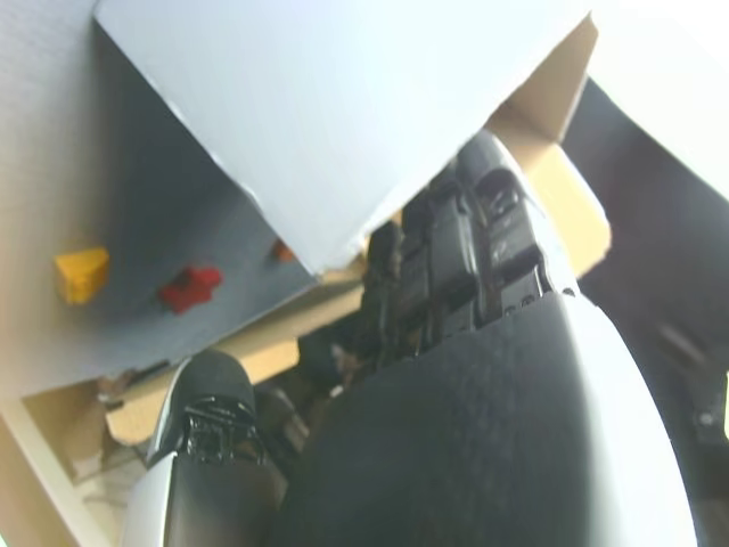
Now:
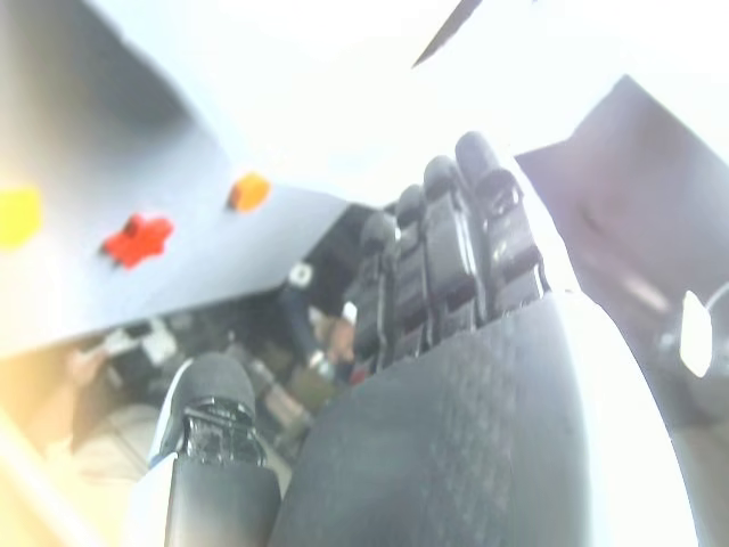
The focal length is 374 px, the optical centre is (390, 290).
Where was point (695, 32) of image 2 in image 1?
out of view
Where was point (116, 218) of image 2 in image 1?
[173, 271]
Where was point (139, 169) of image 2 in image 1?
[198, 229]
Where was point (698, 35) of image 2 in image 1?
out of view
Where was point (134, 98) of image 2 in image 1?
[200, 171]
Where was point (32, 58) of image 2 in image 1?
[117, 144]
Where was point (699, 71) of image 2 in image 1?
out of view
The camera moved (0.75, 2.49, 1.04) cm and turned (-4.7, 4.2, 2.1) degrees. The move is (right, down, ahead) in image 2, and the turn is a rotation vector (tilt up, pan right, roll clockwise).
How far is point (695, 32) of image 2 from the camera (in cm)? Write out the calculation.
Match in image 1: out of view, so can't triangulate
Depth ≈ 30.9 cm
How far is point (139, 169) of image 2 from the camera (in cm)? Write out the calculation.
Match in image 1: (198, 229)
Lens distortion: small
Without the rotation = (198, 229) rotated by (4.7, -4.2, -2.1) degrees = (155, 202)
Shift in y = 202 - 169 = 33 px
Pixels from centre = 202 - 290 = -88 px
Depth = (focal length × move down - pixels from centre × move ahead) / shift = (374 × 2.49 - (-88) × 1.04) / 33 = (931.26 - (-91.52)) / 33 = 1022.78 / 33 = 31.0 cm
